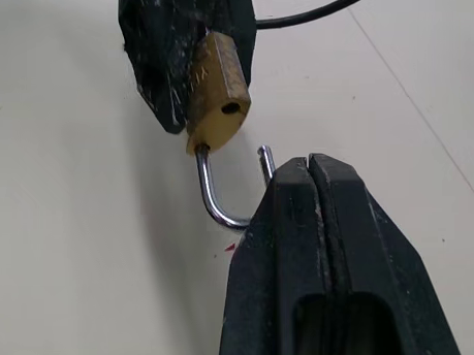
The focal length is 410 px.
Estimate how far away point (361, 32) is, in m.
0.434
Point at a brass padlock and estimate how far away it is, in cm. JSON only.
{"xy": [218, 105], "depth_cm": 9.6}
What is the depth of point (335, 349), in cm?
6.1
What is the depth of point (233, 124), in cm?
10.3
